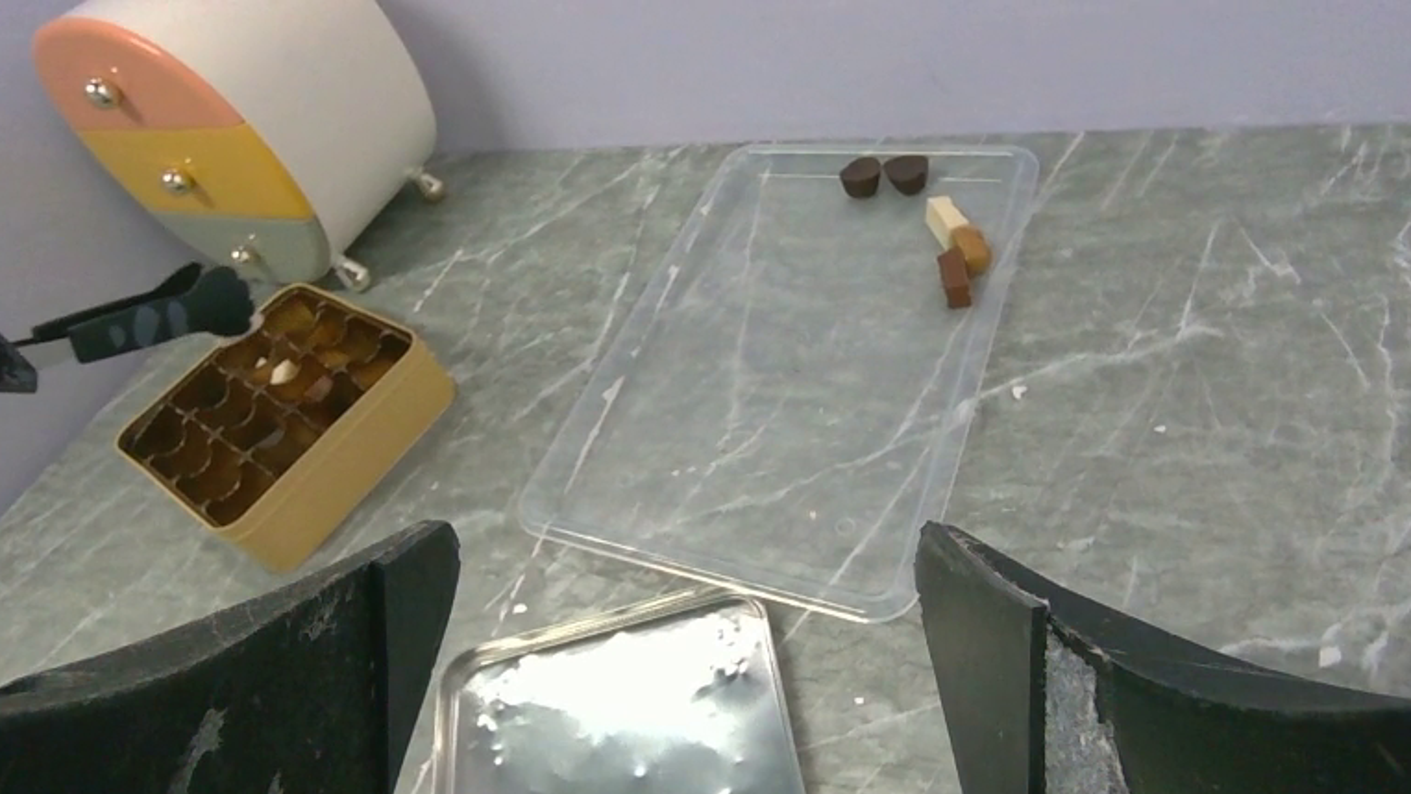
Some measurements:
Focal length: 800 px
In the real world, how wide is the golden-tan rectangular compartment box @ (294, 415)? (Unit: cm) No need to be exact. 18 centimetres.
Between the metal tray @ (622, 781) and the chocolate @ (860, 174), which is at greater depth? The chocolate.
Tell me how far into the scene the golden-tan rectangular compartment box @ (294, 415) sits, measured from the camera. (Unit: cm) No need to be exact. 55 centimetres.
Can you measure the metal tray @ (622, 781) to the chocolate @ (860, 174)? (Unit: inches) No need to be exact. 18 inches.
